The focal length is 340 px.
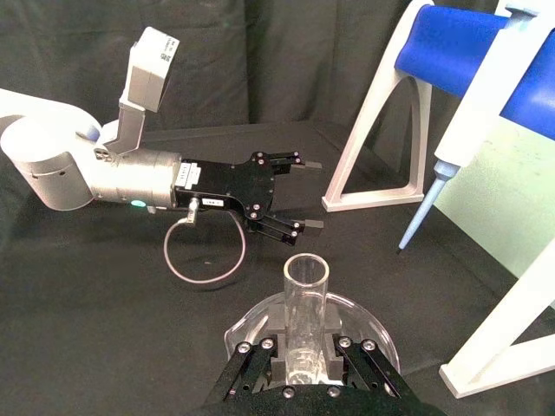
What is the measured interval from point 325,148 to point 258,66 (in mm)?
225

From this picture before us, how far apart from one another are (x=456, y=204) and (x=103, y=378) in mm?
861

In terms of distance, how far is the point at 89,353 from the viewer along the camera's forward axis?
1.021 ft

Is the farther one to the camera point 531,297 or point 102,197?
point 102,197

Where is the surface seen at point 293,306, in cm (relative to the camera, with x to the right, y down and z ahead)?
(0.7, 3.9, 13.6)

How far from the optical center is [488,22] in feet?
0.976

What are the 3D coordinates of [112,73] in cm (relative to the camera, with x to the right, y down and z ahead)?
(-31.5, -26.0, 64.8)

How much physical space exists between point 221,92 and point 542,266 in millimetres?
631

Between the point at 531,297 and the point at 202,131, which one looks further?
the point at 202,131

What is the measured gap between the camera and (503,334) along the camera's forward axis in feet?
0.847

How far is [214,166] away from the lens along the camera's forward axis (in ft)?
1.166

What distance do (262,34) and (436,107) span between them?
41.8 centimetres

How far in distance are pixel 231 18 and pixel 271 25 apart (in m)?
0.085

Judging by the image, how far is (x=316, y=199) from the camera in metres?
0.538

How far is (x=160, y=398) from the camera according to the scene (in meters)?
0.282

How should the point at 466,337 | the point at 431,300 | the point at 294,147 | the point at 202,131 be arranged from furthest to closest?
the point at 202,131, the point at 294,147, the point at 431,300, the point at 466,337

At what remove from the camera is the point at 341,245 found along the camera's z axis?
458 mm

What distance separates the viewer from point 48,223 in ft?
1.501

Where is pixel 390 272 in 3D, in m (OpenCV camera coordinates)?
(0.141, 0.079, 0.423)

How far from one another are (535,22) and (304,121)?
584 mm

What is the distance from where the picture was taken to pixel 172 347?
0.320 m

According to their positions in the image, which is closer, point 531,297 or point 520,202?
point 531,297

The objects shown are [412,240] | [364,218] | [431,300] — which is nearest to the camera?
[431,300]
